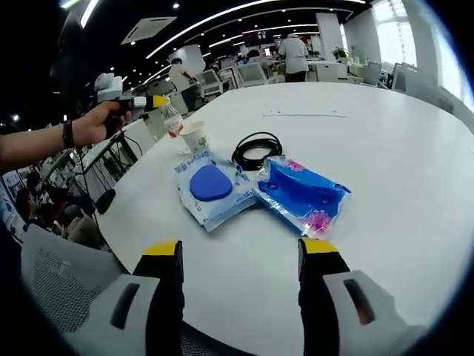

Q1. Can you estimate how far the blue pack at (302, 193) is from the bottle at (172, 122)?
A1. 0.35 metres.

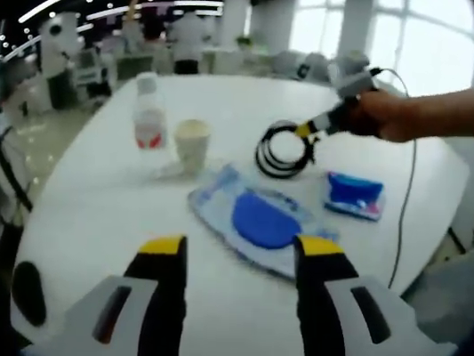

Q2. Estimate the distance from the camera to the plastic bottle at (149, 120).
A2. 0.24 metres.

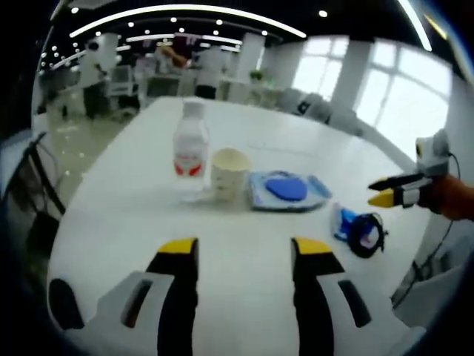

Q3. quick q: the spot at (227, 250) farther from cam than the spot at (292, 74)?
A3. No.

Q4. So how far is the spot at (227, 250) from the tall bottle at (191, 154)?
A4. 0.15 metres.

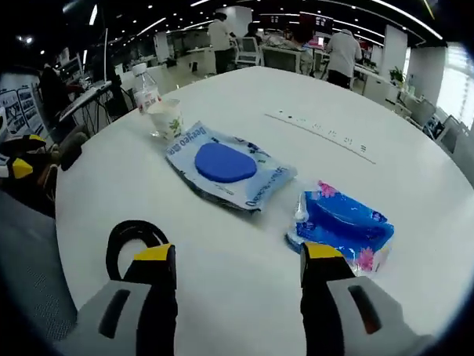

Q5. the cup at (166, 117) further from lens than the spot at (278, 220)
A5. Yes.

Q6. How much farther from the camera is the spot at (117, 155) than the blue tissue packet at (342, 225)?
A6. 0.16 metres.

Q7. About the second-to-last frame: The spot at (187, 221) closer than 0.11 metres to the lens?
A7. No.

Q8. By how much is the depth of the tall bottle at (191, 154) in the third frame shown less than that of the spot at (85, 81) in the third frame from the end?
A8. 1.55 metres.

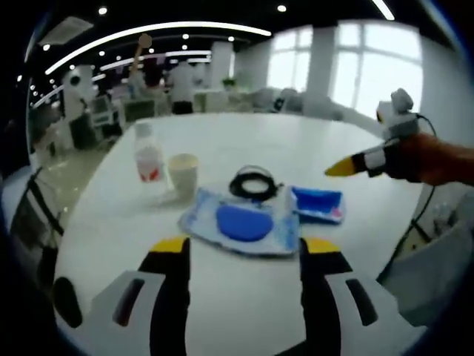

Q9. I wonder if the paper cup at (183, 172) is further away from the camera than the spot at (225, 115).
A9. No.

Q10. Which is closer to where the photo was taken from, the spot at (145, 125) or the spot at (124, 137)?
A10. The spot at (145, 125).

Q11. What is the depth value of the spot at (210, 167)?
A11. 0.45 metres.

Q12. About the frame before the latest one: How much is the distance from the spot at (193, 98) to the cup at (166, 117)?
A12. 0.27 metres.

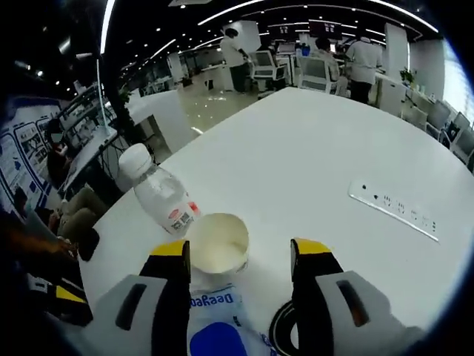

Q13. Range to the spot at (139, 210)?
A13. 0.31 metres.

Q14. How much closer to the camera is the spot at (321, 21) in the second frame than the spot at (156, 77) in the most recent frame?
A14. 1.78 metres.

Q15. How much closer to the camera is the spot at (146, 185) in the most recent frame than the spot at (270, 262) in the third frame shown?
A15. 0.08 metres.

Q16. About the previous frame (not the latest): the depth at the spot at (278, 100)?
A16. 2.49 metres.

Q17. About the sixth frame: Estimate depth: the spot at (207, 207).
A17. 0.28 metres.

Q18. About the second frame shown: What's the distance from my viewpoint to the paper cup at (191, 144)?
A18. 0.29 metres.

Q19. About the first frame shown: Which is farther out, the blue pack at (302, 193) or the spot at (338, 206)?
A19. The blue pack at (302, 193).

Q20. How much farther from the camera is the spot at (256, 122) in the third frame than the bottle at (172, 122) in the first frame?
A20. 0.35 metres.

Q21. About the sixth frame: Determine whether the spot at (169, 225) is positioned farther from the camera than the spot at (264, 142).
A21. No.

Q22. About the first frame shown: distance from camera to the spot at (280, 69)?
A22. 2.13 metres.

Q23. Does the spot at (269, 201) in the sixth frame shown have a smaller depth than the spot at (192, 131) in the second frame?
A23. Yes.

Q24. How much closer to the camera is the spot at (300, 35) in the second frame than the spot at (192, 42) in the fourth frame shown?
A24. 0.90 metres.

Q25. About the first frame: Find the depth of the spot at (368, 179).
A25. 0.21 metres.

